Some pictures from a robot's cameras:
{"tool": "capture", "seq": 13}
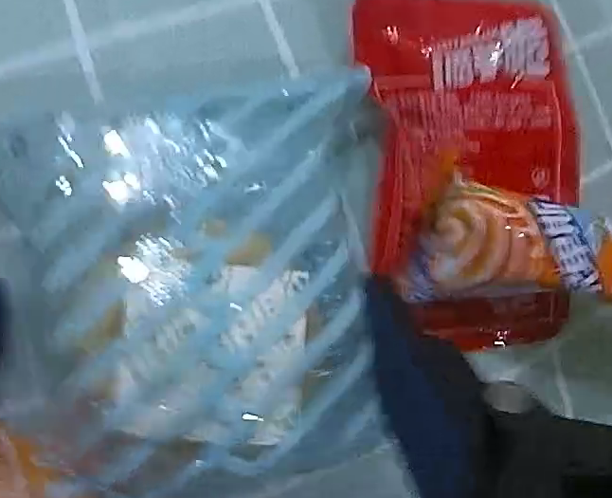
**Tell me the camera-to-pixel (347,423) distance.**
I'd say 117 millimetres.

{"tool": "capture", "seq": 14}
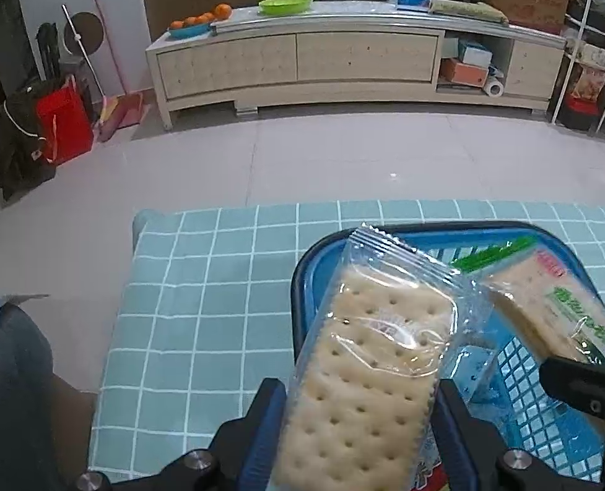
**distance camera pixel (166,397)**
284 millimetres.

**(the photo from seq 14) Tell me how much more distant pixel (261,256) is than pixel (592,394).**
The gap is 288 millimetres.

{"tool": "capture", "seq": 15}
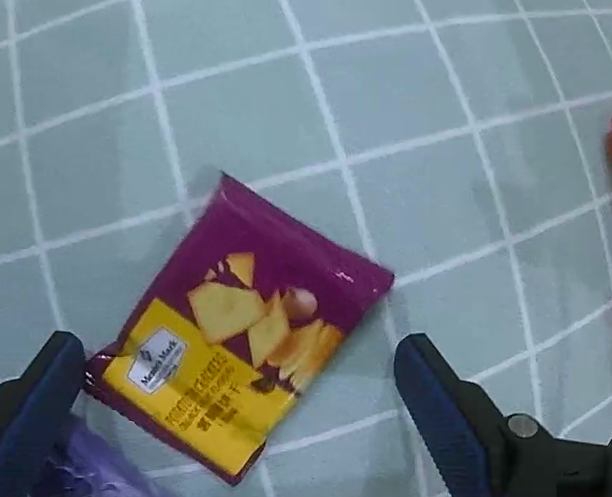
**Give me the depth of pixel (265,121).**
Approximately 133 millimetres.

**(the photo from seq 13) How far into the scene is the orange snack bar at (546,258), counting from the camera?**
It's roughly 119 millimetres from the lens.

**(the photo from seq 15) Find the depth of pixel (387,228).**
136 millimetres from the camera.

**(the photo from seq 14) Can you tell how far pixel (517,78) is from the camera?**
Looks like 1307 millimetres.

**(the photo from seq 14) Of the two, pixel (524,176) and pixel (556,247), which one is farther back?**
It would be pixel (524,176).

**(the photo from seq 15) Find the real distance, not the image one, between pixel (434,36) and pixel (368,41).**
Best guess: 27 millimetres.

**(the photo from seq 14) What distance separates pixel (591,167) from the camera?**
About 1180 millimetres from the camera.

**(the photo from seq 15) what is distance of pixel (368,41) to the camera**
Maybe 140 millimetres.

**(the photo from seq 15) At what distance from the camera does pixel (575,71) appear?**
I'd say 150 millimetres.

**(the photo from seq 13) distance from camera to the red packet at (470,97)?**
Roughly 131 millimetres from the viewpoint.

